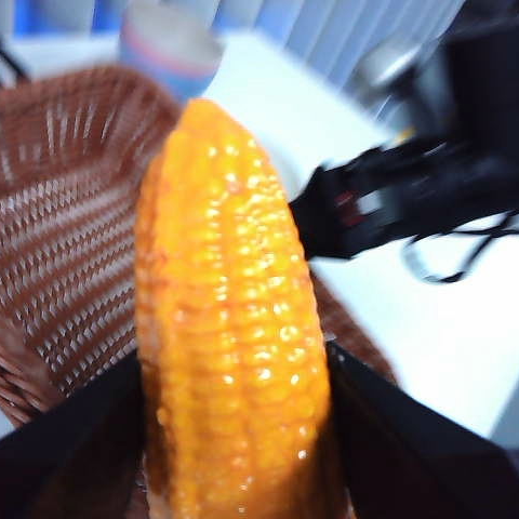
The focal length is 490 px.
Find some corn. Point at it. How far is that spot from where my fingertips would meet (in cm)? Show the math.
Where the fingertips would meet: at (238, 359), depth: about 13.3 cm
Corn: at (241, 446), depth: about 9.4 cm
Ahead = object depth - fingertip depth = 9.4 - 13.3 = -3.9 cm
Right of the fingertips: about 0.1 cm
Down from the fingertips: about 0.9 cm
Straight-line distance = sqrt(ahead^2 + right^2 + down^2) = sqrt((-3.9)^2 + 0.1^2 + 0.9^2) = 4.0 cm
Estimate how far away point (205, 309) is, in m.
0.097
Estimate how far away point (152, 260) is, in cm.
10.1
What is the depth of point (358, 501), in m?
0.105
